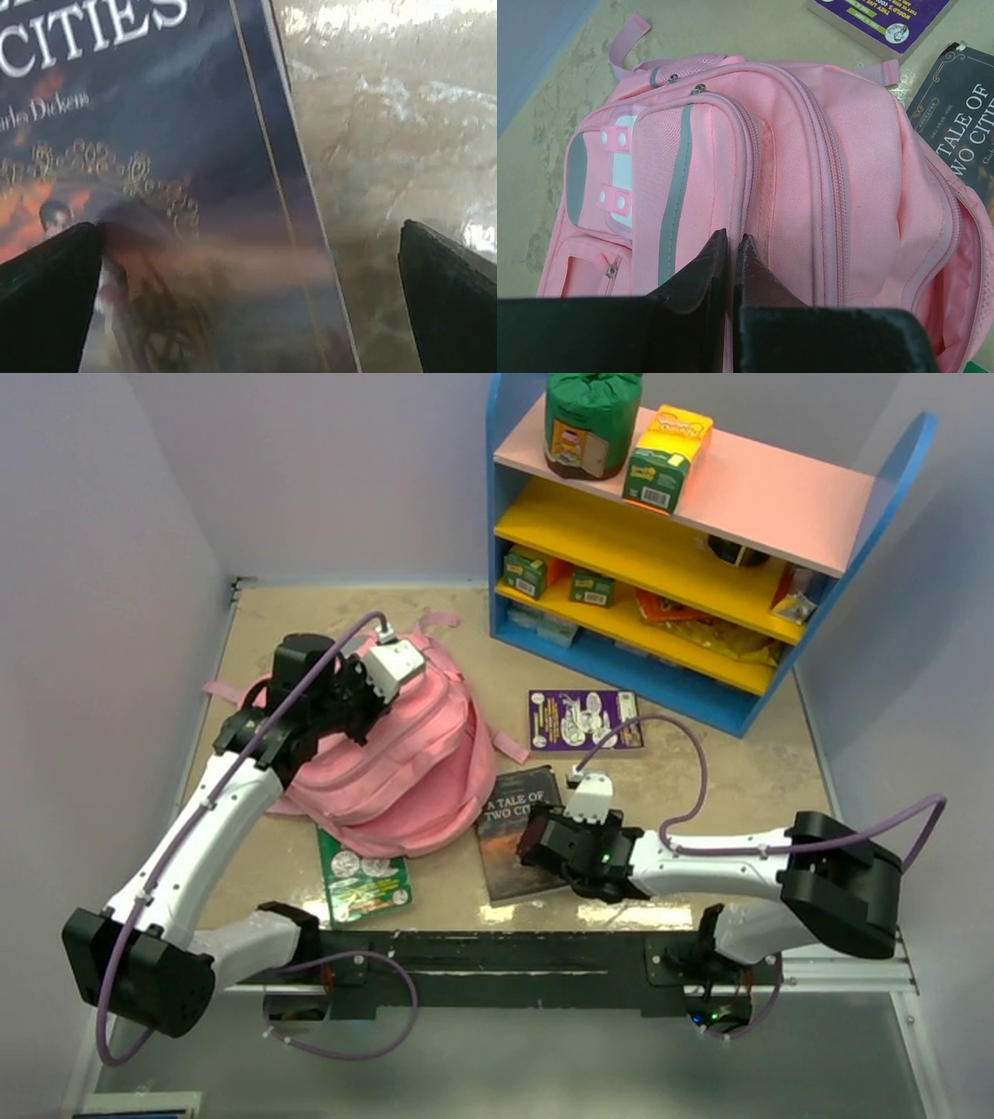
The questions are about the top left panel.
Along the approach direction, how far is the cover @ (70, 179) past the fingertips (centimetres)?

1.4 cm

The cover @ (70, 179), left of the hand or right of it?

left

